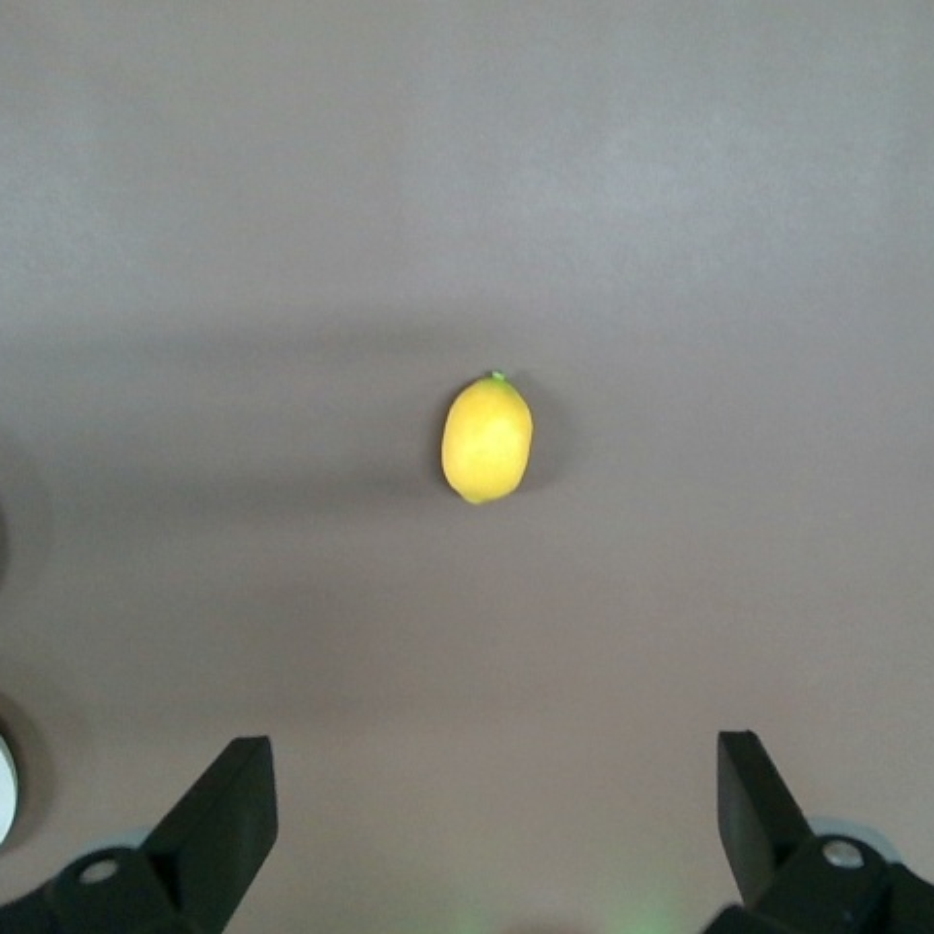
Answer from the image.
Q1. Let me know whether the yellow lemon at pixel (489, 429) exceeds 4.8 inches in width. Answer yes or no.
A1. no

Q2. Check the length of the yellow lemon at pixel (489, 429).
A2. Measured end to end, the yellow lemon at pixel (489, 429) is approximately 3.4 inches.

